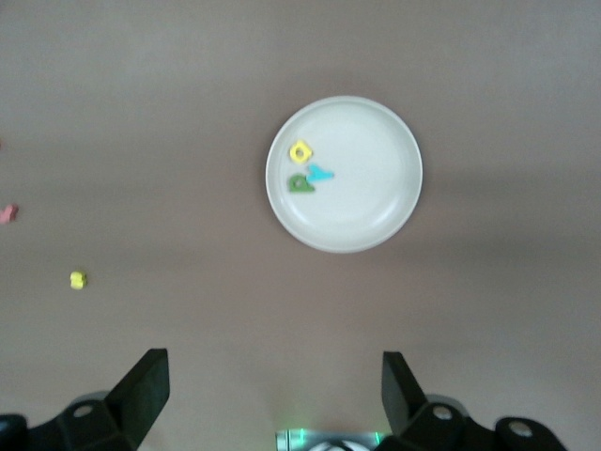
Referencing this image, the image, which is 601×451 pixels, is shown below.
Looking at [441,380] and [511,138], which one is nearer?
[511,138]

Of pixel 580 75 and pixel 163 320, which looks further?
pixel 163 320

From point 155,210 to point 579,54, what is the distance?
0.571 m

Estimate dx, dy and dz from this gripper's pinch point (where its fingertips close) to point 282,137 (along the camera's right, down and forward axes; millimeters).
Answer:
(-15, -171, 290)

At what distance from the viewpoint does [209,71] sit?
1.479ft

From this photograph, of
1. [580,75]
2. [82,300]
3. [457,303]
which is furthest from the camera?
[82,300]

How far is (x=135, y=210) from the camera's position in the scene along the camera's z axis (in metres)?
0.519

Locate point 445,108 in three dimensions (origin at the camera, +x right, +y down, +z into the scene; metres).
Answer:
(0.177, -0.147, 0.449)

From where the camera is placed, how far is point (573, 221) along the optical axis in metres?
0.486

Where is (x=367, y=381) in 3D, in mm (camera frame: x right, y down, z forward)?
(107, 253, 595)

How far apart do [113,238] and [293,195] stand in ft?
0.915

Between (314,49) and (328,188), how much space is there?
17.2cm

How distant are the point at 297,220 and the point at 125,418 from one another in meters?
0.392

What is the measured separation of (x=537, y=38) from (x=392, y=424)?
18.66 inches

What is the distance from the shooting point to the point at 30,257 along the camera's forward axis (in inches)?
21.92

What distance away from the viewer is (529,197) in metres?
0.479

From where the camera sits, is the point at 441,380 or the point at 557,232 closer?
the point at 557,232

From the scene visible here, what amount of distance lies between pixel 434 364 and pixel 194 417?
42.9cm

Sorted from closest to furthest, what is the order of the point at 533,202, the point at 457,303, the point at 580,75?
the point at 580,75, the point at 533,202, the point at 457,303

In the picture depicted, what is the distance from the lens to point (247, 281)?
54.7 centimetres

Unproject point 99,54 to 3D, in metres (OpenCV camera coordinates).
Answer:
(-0.255, -0.216, 0.451)

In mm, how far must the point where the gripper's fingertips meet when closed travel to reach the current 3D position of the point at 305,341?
432

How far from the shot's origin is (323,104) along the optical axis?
43.6 cm

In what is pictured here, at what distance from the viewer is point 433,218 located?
0.497 metres

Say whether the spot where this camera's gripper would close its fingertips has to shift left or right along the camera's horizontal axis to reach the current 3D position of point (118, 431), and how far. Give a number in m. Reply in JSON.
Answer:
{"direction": "left", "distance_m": 0.043}

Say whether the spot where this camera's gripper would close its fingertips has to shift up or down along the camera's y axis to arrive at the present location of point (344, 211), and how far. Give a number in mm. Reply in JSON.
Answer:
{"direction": "up", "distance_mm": 80}

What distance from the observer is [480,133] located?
456 millimetres
